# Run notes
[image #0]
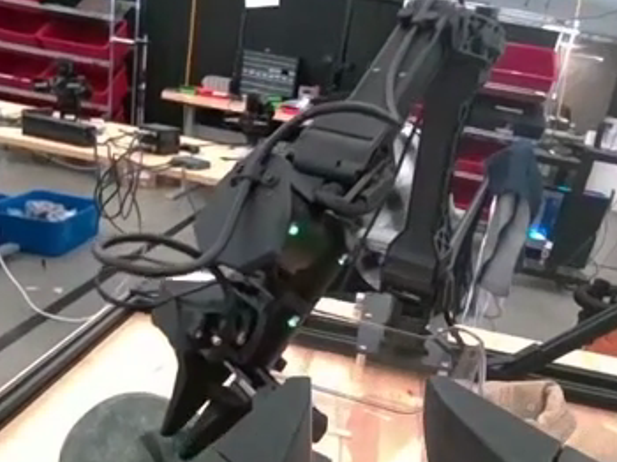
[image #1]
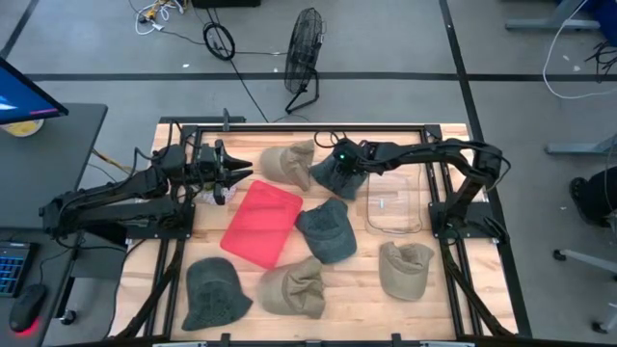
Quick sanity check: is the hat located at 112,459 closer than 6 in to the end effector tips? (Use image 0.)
No
